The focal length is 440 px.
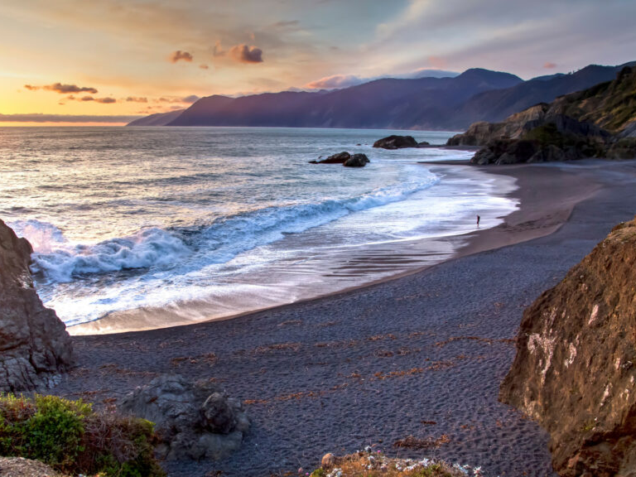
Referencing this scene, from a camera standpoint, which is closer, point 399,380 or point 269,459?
point 269,459

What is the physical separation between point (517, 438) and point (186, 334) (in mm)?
7428

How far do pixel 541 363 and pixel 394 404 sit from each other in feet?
7.70

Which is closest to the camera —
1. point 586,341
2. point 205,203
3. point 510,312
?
point 586,341

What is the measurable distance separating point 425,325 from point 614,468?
616 cm

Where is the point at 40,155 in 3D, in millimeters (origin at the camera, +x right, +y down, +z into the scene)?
(-38700, -11637, 61137)

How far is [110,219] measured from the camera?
2451 cm

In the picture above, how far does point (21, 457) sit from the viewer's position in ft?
11.4

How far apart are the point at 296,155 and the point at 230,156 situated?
490 inches

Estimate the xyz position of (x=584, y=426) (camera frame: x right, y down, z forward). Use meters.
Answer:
(2.99, 2.12, 5.06)

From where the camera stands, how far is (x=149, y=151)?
71.7 m

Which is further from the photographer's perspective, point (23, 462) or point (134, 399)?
point (134, 399)

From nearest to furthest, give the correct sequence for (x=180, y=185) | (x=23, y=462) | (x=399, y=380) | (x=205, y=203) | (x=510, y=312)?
(x=23, y=462), (x=399, y=380), (x=510, y=312), (x=205, y=203), (x=180, y=185)

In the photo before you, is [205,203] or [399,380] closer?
[399,380]

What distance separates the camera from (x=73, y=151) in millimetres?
68029

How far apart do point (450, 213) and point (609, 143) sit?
45.8 m

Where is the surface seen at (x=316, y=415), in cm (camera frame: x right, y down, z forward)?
(-2, 287, 721)

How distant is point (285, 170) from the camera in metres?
52.5

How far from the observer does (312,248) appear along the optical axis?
758 inches

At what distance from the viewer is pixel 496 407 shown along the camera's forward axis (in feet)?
23.2

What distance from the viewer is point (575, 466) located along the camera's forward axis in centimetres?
498

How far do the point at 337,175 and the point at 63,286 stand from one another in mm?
38066

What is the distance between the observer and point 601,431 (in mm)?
4697
